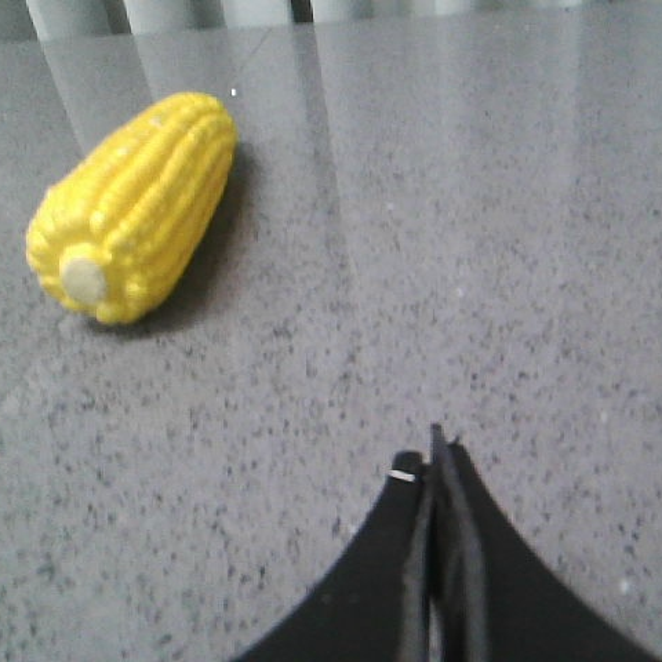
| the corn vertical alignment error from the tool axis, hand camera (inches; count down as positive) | -0.7 |
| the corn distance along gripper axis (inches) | 4.6 |
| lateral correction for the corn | left |
